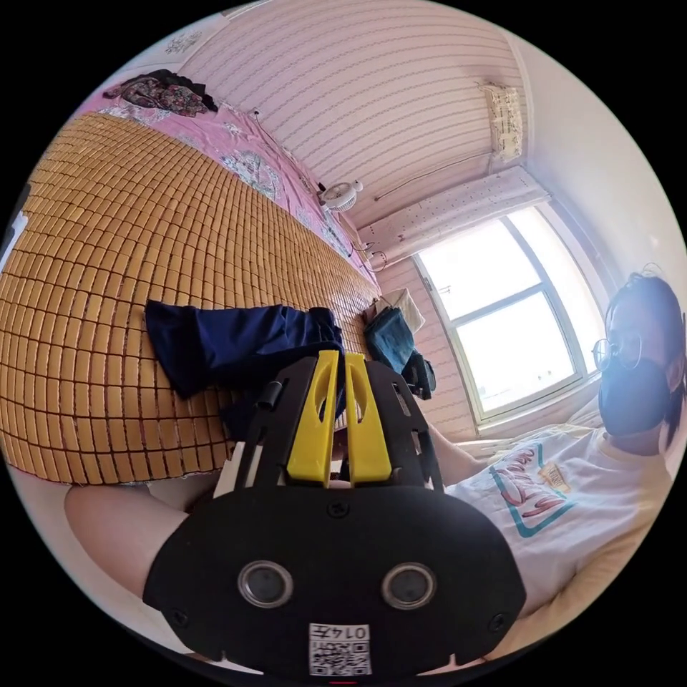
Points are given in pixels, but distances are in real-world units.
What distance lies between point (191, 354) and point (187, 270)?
0.524ft

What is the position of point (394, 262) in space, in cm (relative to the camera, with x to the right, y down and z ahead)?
(50.5, -93.2, 199.5)

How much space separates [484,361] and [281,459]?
2177 millimetres

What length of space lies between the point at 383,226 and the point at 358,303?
1.64 m

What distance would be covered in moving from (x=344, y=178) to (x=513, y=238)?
2021mm

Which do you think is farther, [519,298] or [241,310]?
[519,298]

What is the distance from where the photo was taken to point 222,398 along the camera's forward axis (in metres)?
0.28

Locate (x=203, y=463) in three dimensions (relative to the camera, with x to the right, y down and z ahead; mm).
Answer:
(-198, 156, 210)

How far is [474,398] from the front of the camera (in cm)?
169.6

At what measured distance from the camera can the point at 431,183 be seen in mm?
1679

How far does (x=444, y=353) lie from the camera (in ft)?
5.92

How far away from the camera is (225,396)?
0.28 meters

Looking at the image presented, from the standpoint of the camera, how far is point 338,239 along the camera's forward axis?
1.15 m

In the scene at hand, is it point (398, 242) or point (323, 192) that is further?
point (398, 242)

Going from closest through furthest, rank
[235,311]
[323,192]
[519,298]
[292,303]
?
[235,311]
[292,303]
[323,192]
[519,298]

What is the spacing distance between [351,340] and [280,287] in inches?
13.47

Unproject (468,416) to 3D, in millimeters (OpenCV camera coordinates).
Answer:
(1132, 617, 1625)

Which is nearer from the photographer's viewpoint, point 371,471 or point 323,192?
point 371,471

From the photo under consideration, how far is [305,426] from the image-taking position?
0.241ft

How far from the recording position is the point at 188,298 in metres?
0.27

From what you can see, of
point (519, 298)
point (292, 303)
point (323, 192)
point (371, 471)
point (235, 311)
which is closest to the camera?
point (371, 471)

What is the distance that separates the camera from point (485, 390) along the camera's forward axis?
5.554 ft

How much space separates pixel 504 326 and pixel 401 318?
1.57 metres
